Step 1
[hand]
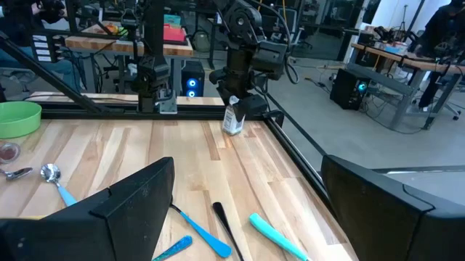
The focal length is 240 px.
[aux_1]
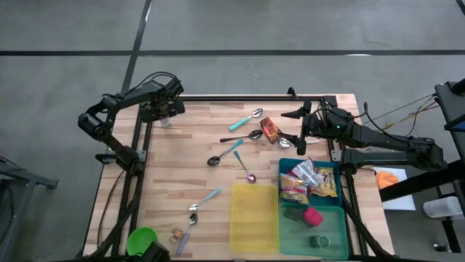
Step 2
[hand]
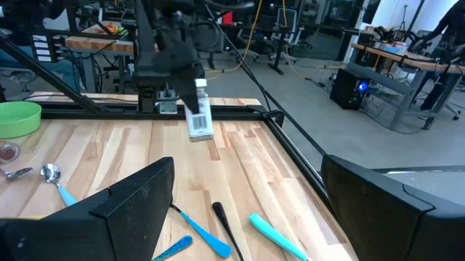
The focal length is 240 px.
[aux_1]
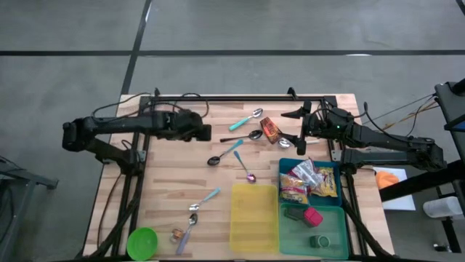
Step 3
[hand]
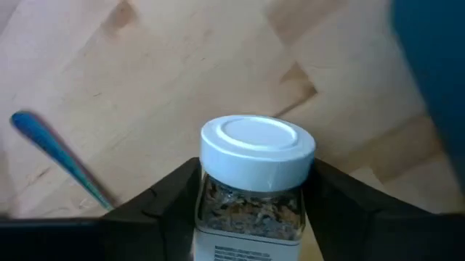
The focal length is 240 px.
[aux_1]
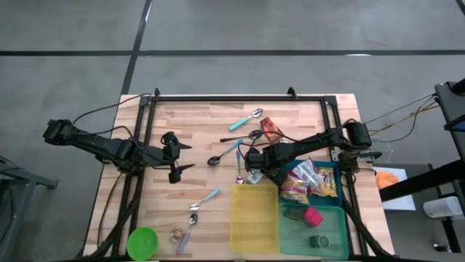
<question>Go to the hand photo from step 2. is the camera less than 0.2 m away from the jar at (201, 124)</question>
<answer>No.</answer>
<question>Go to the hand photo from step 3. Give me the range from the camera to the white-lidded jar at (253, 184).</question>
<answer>Roughly 0.08 m.</answer>
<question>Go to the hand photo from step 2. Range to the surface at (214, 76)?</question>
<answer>Roughly 3.87 m.</answer>
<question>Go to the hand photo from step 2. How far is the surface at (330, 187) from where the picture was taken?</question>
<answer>Roughly 0.11 m.</answer>
